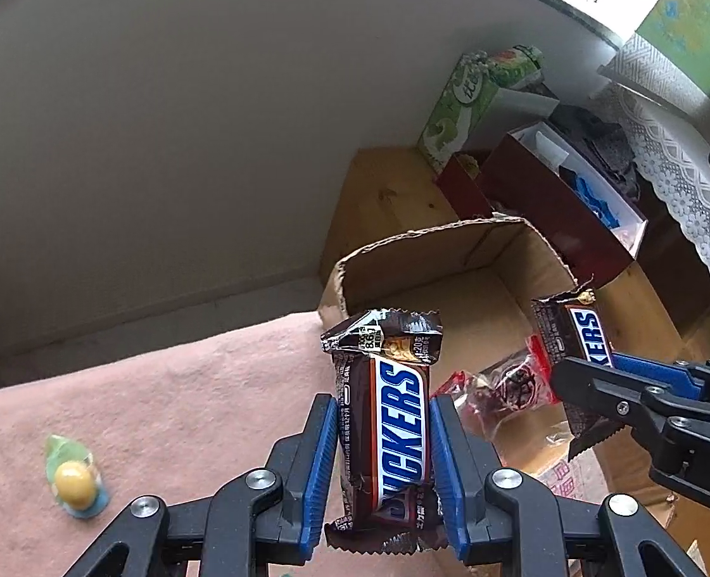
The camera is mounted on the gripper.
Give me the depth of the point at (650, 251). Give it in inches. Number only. 42.2
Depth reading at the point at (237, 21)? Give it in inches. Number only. 16.9
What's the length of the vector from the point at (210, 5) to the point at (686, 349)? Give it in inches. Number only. 49.8
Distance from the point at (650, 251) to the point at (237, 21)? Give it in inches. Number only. 54.1
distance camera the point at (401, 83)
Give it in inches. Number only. 25.6
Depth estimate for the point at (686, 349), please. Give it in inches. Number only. 30.0
